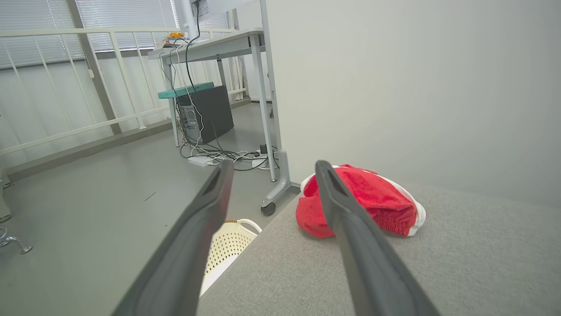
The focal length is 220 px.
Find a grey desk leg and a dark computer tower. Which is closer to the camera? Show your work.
Grey desk leg: at (254, 38), depth ≈ 99.1 cm
Dark computer tower: at (211, 101), depth ≈ 187.4 cm
Compare the depths: 99.1 < 187.4
Answer: grey desk leg
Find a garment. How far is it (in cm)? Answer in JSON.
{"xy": [396, 212], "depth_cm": 28.4}
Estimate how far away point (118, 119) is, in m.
2.234
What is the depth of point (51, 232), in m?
1.077
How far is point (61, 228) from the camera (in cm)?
110.1
